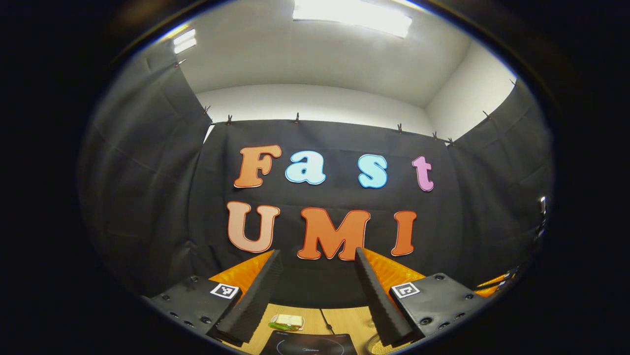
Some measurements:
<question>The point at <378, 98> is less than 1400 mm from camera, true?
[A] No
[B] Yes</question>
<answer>[A]</answer>
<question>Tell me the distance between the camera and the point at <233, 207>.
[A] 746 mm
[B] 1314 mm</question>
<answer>[A]</answer>
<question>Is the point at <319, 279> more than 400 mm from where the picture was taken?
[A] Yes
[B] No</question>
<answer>[A]</answer>
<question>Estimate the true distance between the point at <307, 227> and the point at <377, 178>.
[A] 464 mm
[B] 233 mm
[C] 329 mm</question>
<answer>[A]</answer>
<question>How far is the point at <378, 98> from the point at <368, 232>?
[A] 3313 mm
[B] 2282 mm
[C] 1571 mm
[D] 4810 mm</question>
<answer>[B]</answer>
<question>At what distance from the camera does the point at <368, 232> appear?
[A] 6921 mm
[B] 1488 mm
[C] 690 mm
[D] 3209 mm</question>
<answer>[C]</answer>
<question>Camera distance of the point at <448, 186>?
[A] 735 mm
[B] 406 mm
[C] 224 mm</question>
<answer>[A]</answer>
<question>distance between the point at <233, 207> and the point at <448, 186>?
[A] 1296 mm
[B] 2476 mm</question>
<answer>[A]</answer>
